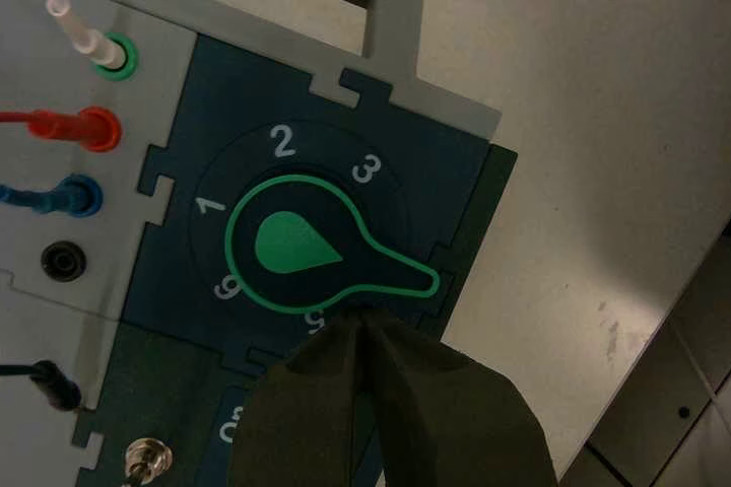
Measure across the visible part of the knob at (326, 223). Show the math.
Real size ≈ 3.8 cm
Opposite edges: (321, 178), (336, 301)
Size in pixels = √((336 - 321)² + (301 - 178)²) = 124 px
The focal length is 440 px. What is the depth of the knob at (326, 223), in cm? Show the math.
Distance from the camera = focal length × real size / size in pixels = 440 × 3.8 / 124 = 13.5 cm
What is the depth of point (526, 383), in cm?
26.2
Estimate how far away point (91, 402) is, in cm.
15.9
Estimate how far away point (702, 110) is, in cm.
23.1
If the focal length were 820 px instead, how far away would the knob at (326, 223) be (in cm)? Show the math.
Distance from the camera = focal length × real size / size in pixels = 820 × 3.8 / 124 = 25.1 cm
